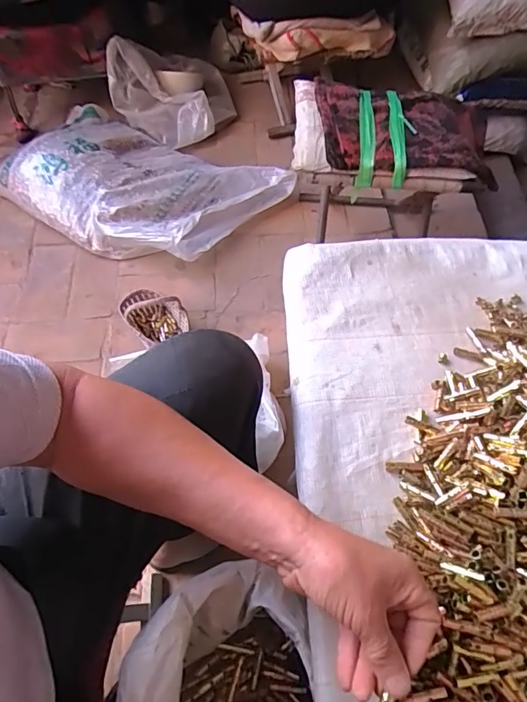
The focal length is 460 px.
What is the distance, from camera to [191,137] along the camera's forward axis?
51.66 inches

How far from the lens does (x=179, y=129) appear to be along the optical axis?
1.284 m

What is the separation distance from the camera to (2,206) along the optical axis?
1.212 meters

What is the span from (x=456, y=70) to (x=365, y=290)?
114.7 centimetres

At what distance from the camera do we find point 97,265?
3.723 ft

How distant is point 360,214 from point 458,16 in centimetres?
60.8

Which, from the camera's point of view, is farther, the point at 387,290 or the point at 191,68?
the point at 191,68

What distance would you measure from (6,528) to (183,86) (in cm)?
127.1

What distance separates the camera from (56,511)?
0.426 metres

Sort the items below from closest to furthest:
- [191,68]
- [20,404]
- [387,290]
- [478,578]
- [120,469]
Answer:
[20,404] → [120,469] → [478,578] → [387,290] → [191,68]

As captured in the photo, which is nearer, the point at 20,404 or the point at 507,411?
the point at 20,404

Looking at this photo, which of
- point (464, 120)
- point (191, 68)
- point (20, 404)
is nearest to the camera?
point (20, 404)

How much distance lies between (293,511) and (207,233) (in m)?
0.923

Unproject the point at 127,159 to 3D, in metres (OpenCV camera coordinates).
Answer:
(-0.354, -0.498, 1.186)

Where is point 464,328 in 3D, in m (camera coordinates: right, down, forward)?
(0.259, -0.029, 0.588)

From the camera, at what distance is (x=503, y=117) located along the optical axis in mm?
1527

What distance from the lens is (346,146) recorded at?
87.9 centimetres

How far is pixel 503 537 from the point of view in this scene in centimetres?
43.8

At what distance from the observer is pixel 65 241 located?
1155 millimetres

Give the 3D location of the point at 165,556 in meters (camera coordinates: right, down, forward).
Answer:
(-0.167, 0.351, 0.777)

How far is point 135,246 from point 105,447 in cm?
83.4

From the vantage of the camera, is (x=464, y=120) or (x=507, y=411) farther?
(x=464, y=120)

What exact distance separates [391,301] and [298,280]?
0.125 meters
